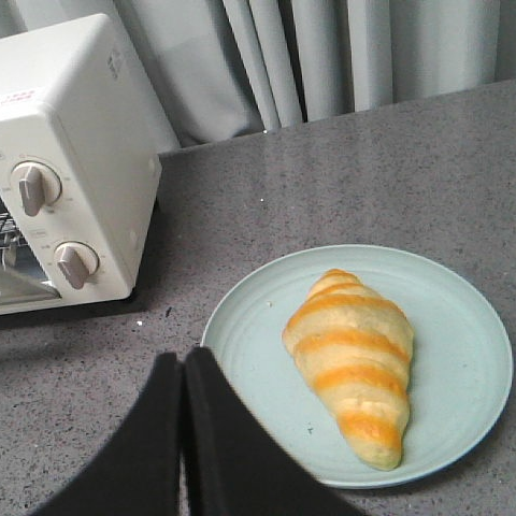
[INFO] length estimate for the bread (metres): 0.117
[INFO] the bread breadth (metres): 0.080
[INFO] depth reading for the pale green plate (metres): 0.369
